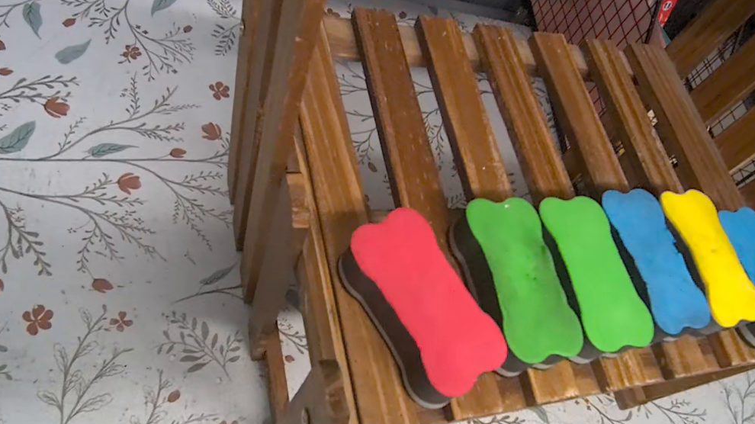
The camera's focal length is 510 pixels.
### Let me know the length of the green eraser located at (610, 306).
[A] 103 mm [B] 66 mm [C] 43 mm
[B]

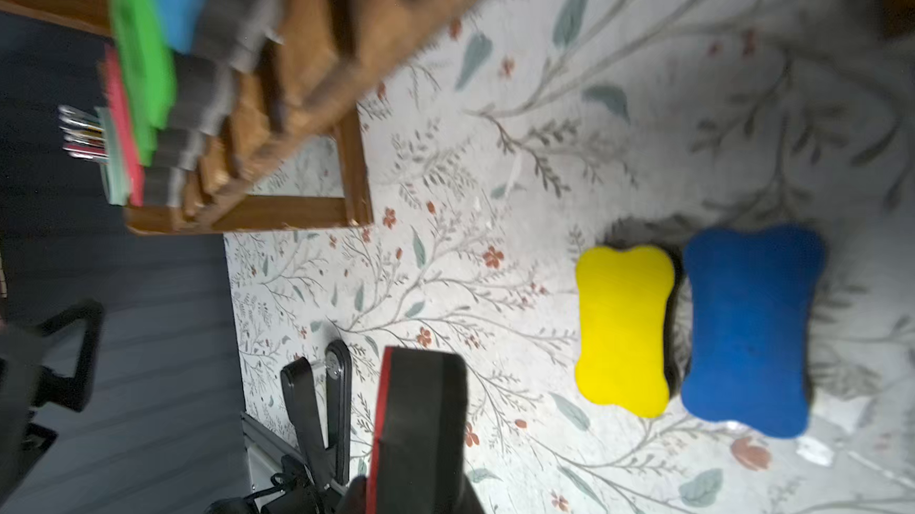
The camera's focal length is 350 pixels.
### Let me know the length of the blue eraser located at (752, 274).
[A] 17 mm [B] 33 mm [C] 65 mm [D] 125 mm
[C]

